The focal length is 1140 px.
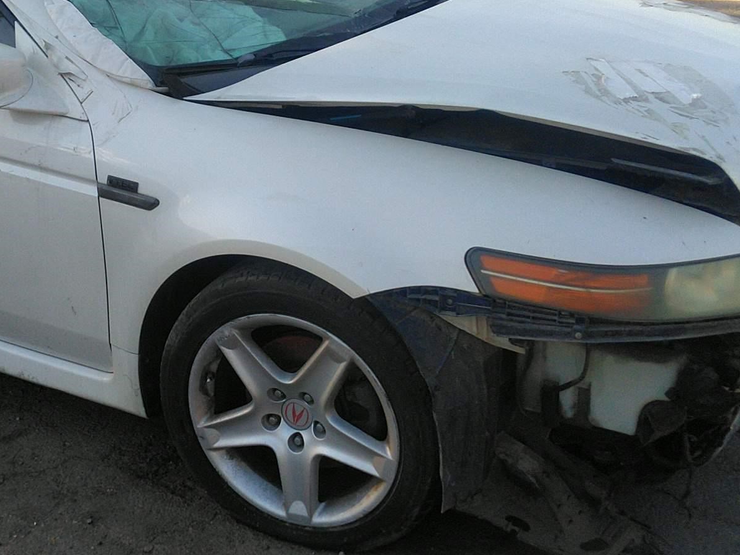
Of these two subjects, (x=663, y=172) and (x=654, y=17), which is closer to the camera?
(x=663, y=172)

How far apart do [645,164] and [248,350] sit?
3.21 feet

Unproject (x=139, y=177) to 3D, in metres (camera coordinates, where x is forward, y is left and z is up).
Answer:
(2.68, 0.55, 0.24)

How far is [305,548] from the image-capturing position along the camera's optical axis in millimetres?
2848

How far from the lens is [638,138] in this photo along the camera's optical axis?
2544 millimetres

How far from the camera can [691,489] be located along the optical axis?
3114 mm

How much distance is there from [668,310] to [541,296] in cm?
26

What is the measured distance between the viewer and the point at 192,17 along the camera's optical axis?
3072mm

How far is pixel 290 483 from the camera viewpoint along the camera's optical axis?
279cm

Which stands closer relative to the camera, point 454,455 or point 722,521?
point 454,455

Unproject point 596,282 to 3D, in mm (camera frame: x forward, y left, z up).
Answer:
(2399, -453, -8)

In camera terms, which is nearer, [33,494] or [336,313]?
[336,313]

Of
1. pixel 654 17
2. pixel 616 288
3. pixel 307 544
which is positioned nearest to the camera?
pixel 616 288

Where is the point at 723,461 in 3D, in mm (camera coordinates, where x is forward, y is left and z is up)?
(3244, -936, -489)

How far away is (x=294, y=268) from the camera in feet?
8.39

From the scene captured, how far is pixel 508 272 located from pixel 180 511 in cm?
117

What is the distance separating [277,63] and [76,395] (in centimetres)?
107

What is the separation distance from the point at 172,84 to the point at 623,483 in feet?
4.67

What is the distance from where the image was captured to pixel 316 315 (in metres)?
2.54

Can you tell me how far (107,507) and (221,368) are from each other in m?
0.57

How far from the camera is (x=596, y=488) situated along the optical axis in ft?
8.82

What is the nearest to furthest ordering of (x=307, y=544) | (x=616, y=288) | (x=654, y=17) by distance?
1. (x=616, y=288)
2. (x=307, y=544)
3. (x=654, y=17)

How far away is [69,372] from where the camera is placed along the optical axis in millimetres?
3017
